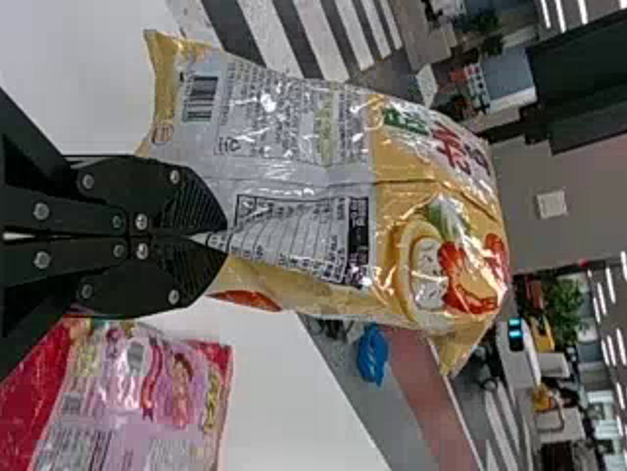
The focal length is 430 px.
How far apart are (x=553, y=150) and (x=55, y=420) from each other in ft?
4.486

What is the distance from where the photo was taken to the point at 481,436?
456.0cm

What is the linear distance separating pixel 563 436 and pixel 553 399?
730mm

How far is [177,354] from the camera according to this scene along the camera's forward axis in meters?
0.396

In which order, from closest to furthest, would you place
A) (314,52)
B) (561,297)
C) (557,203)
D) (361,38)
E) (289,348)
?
1. (289,348)
2. (557,203)
3. (314,52)
4. (361,38)
5. (561,297)

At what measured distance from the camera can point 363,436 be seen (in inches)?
30.04

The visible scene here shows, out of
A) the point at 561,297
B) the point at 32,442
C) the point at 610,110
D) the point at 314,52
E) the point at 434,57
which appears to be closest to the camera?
the point at 32,442

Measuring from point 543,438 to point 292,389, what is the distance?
985.7cm

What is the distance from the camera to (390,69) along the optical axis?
185.92 inches

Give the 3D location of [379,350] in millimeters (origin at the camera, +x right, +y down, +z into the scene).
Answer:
(389, 673, 2474)

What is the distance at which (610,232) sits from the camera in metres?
1.885

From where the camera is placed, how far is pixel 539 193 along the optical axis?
6.351ft

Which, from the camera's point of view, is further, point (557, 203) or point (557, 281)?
point (557, 281)

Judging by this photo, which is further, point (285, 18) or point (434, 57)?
point (434, 57)

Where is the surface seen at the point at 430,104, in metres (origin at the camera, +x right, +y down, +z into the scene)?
(1.858, -2.078, 6.593)

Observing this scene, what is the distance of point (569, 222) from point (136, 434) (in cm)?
211.1

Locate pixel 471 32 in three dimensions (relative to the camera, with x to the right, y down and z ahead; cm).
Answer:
(466.4, -602.0, 1208.1)

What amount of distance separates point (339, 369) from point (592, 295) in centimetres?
899.4

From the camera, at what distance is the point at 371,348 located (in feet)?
7.806

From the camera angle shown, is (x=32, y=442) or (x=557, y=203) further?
(x=557, y=203)

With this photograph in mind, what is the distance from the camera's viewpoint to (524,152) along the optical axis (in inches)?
74.31

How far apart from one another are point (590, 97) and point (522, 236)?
110.6 cm

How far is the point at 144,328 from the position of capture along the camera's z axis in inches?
14.84
